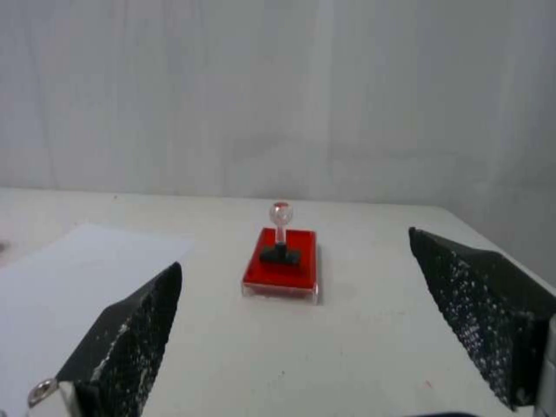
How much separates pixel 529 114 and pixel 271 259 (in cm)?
55.5

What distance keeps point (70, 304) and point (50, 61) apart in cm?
45.9

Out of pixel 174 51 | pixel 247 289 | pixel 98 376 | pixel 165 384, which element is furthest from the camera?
pixel 174 51

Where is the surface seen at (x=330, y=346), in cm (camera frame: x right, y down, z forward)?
(5.3, 10.3, 28.3)

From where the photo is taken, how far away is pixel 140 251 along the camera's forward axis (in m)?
0.436

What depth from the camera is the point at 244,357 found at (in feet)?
0.882

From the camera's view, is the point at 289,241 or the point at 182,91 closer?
the point at 289,241

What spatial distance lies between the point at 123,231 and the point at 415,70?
0.589m

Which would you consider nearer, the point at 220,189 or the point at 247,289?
the point at 247,289

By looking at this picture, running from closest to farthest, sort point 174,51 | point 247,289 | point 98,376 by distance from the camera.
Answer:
1. point 98,376
2. point 247,289
3. point 174,51

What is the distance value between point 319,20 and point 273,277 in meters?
0.392

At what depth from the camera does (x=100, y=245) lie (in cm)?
44.6

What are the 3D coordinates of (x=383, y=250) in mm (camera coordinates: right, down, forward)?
(167, 48, 450)

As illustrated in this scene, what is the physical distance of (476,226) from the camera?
619mm

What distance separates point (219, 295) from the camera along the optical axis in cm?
34.8

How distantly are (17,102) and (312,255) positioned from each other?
0.683m

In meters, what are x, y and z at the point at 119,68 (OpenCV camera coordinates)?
(-0.332, -0.221, 0.579)

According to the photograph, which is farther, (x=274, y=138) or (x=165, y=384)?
(x=274, y=138)

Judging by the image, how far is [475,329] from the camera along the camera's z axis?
8.8cm

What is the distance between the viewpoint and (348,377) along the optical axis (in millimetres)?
253

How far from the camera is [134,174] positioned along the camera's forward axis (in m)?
0.637

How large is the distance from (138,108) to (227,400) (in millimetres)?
531

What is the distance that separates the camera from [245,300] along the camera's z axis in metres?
0.340
